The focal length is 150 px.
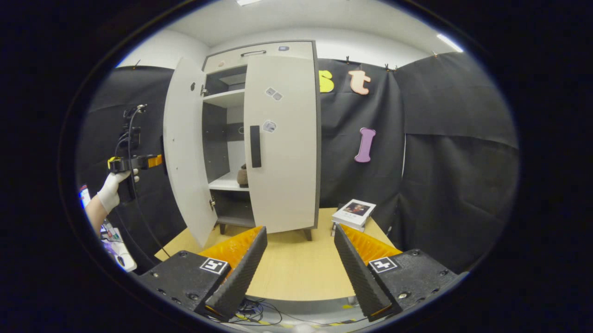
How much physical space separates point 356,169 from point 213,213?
992 mm

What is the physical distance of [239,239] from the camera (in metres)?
0.111

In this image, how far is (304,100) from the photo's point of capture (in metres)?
0.472

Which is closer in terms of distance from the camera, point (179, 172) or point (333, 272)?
point (179, 172)

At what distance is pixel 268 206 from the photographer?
22.15 inches

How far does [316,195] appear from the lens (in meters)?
0.590

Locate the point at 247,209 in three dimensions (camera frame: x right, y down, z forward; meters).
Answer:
(-0.275, 0.248, 0.756)

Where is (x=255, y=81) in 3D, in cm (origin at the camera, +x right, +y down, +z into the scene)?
(-14.7, -35.3, 41.9)

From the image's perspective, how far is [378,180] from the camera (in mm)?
1051

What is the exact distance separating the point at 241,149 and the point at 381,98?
1.118 metres

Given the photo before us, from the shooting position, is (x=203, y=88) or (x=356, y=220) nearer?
(x=203, y=88)

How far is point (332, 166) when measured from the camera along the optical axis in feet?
3.520

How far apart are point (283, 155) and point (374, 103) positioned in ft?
3.057

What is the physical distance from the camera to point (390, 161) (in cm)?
99.8

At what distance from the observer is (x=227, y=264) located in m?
0.066

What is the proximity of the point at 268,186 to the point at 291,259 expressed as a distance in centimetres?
40.5

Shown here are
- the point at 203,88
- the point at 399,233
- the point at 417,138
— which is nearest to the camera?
the point at 203,88

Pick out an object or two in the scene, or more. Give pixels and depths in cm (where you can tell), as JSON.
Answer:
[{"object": "white shoe cabinet", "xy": [260, 50]}, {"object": "wooden table", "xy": [291, 263], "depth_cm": 53.2}, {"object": "brown shoe", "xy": [242, 176], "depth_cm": 57.8}]
